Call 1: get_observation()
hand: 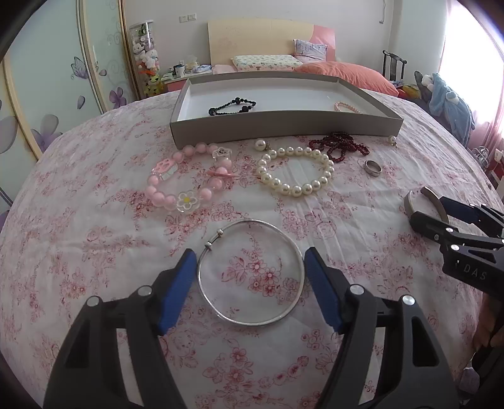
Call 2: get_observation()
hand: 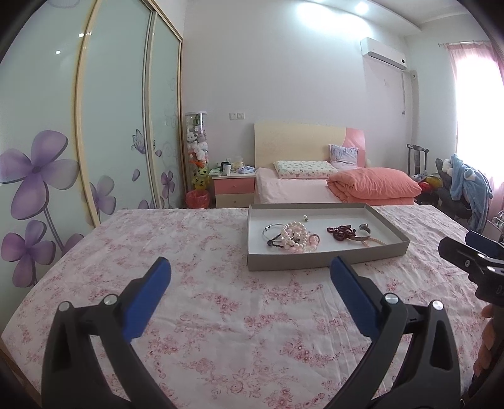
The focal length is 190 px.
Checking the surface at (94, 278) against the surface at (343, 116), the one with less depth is the surface at (94, 278).
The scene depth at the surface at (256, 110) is 213.9 cm.
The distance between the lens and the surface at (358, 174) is 131.6 cm.
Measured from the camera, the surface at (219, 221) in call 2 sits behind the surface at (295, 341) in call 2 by 29.5 cm.
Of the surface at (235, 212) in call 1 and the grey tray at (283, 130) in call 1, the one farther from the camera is the grey tray at (283, 130) in call 1.
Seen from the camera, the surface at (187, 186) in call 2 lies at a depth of 241.0 cm.
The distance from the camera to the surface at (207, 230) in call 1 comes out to 13.7 cm.
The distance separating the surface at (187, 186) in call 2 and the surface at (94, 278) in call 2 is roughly 225.8 cm.
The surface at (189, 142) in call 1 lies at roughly 19.6 cm from the camera.
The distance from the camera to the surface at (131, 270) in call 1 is 11.5 cm.
